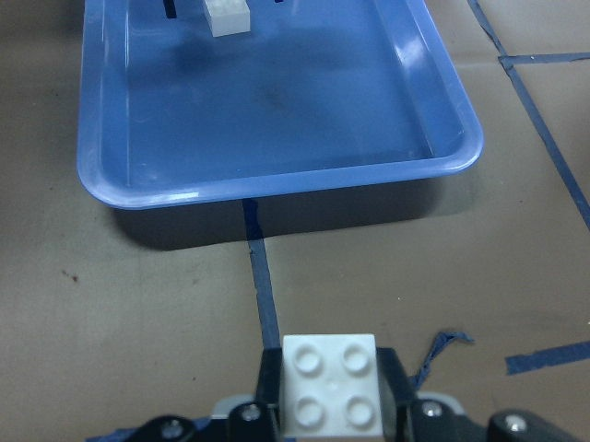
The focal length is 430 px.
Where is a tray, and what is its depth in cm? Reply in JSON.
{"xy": [341, 94], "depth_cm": 33.8}
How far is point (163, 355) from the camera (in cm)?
24.1
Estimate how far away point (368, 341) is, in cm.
14.8
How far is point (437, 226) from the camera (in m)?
0.293
